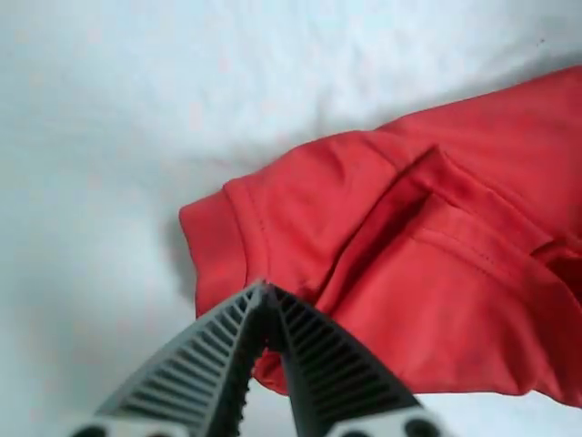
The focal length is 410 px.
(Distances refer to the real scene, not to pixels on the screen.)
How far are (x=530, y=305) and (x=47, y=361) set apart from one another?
0.225m

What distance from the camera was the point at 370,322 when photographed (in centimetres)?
16.3

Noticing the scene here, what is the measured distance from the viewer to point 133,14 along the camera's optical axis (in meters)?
0.155

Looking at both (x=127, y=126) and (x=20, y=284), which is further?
(x=20, y=284)

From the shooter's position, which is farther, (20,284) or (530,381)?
(20,284)

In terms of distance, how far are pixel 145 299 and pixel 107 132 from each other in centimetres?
7.7

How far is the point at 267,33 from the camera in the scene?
0.506 ft

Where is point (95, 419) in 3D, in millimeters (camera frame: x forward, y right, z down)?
(73, -35, 36)

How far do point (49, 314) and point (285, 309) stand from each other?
14.0cm

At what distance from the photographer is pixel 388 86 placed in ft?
0.516

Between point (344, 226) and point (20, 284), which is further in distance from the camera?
point (20, 284)

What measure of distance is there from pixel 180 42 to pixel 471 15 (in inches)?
4.24

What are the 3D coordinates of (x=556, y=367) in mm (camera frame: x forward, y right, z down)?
(163, 105, 59)

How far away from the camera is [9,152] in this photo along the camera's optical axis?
174 mm

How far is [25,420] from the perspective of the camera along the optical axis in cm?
21.9

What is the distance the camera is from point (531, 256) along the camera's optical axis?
16.2 centimetres

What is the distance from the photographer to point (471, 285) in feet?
0.543

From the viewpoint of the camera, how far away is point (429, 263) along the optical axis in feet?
0.532

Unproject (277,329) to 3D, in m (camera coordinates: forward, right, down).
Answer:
(0.116, -0.004, 0.031)

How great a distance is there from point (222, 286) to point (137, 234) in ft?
0.172

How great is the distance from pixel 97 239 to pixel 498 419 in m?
0.209
